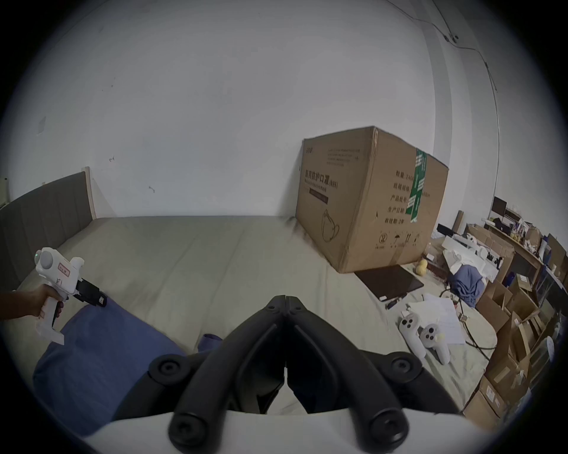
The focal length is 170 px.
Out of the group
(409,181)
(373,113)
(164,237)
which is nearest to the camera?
(409,181)

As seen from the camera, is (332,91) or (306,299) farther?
(332,91)

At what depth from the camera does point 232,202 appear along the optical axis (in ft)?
3.22

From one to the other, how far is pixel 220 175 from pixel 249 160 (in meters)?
0.19

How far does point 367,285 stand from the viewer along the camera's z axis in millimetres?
500

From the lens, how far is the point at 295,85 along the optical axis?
76.7 centimetres

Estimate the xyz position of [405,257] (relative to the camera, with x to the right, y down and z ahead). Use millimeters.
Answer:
(558, 139, 633)

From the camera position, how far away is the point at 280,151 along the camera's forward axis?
927mm

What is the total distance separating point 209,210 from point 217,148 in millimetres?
376

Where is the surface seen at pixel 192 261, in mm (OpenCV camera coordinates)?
(-315, 117, 522)

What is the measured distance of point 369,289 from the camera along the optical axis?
482 millimetres

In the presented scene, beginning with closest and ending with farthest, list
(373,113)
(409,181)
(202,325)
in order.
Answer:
(202,325)
(409,181)
(373,113)

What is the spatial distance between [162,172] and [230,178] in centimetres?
42.7

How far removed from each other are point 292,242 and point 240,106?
31.21 inches

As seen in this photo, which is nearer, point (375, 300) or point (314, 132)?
point (375, 300)

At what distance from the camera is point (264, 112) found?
809 millimetres

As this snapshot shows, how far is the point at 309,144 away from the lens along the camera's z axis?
33.93 inches

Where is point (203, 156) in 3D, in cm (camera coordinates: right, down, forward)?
(-45.7, -40.3, 83.3)

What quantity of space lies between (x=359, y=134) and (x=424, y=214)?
0.45 metres

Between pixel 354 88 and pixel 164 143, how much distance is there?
1263mm

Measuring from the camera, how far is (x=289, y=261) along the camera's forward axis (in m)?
0.61

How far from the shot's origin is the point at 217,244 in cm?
64.9

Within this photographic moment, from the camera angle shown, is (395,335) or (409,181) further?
(409,181)
